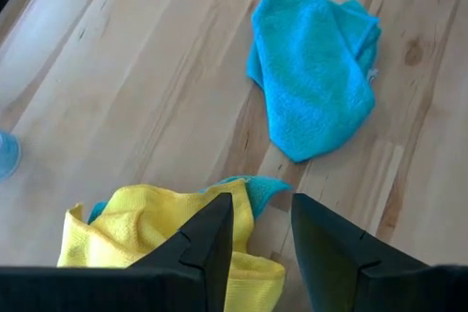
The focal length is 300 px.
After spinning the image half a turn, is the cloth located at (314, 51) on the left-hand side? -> yes
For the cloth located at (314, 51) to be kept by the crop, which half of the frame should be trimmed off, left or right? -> left
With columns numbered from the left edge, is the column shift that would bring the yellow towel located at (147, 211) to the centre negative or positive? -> positive
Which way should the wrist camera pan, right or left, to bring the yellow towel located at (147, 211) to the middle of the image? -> left
